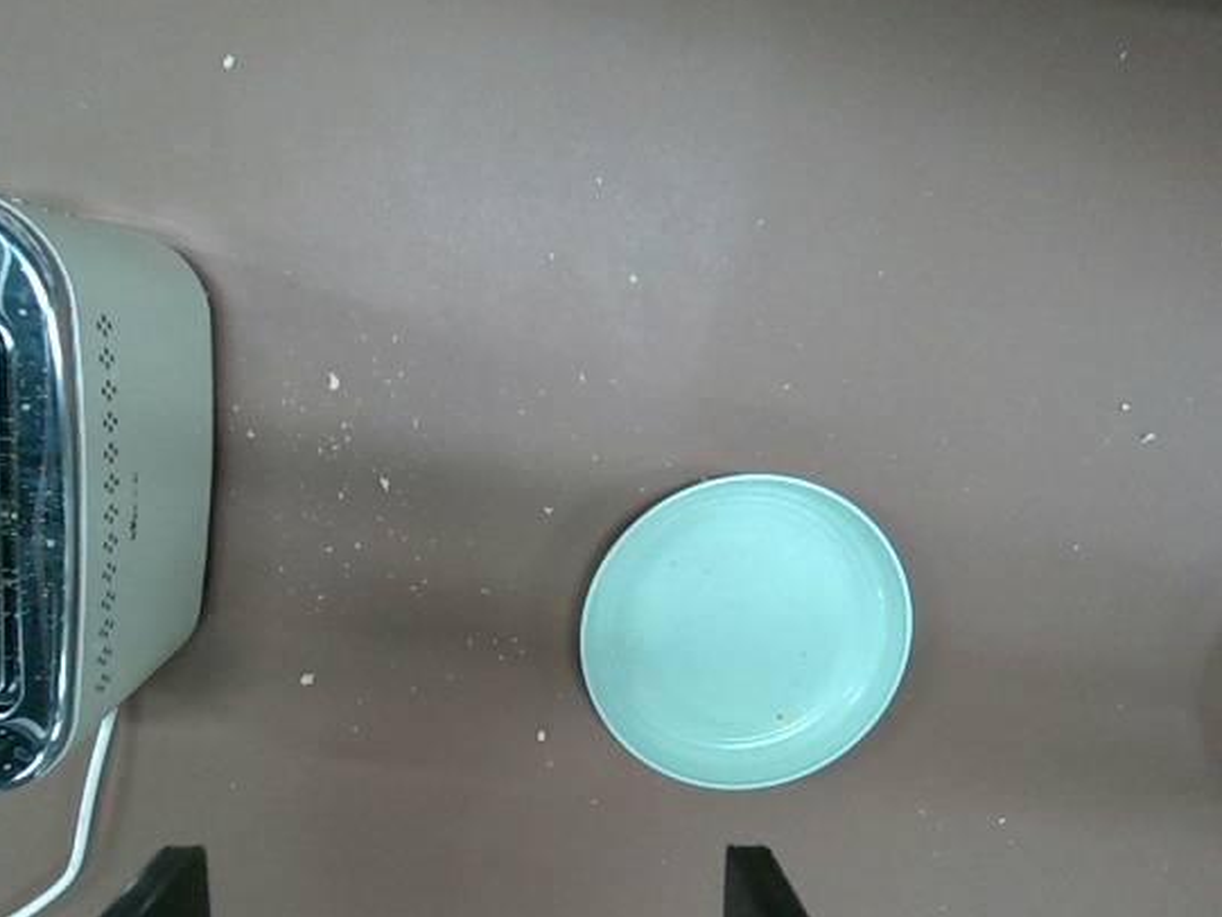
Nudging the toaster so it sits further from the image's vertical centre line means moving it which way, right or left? left
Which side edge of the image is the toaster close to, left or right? left
